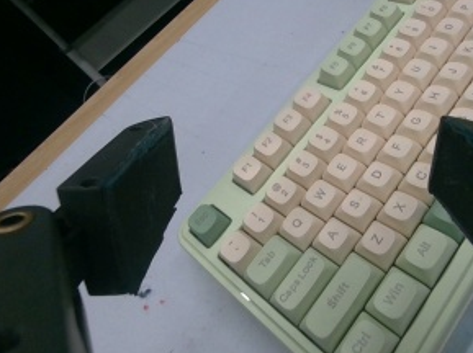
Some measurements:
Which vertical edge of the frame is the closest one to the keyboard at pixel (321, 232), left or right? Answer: right
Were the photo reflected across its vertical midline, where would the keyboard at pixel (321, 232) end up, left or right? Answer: left
